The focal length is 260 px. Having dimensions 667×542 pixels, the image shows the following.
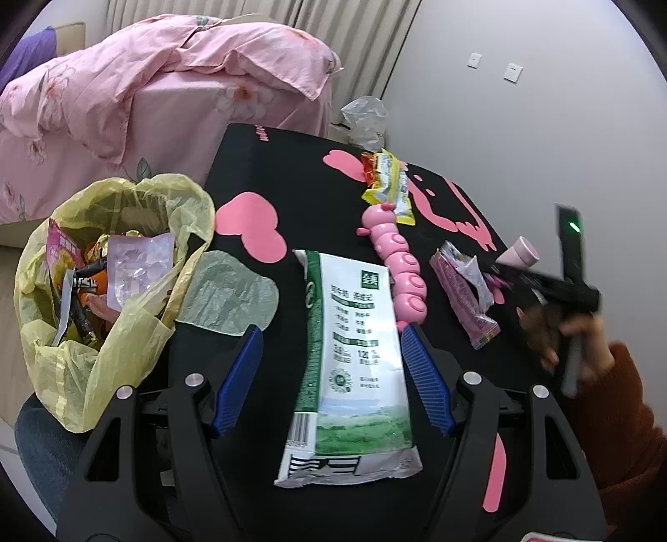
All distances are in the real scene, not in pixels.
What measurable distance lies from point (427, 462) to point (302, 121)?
514mm

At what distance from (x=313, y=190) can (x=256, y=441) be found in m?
0.258

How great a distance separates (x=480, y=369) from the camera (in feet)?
0.668

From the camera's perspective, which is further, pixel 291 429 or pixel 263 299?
pixel 263 299

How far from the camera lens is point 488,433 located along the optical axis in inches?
1.89

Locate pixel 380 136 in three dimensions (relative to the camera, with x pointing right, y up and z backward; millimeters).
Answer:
(364, 948, -1676)

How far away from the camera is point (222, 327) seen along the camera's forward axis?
0.474ft

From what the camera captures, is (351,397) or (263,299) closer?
(351,397)

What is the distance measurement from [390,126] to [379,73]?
0.578 m

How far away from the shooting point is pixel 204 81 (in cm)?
33.3

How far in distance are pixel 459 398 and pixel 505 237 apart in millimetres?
938

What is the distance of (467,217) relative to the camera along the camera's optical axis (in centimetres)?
43.4

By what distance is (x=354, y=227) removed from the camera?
270 mm

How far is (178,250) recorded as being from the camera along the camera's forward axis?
7.56 inches

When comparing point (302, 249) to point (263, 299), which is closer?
point (263, 299)

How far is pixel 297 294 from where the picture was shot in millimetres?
189

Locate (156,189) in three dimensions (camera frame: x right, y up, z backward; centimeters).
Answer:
(-19.0, 8.4, -22.4)

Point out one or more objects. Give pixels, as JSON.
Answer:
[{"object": "small red-orange wrapper", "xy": [369, 166]}]
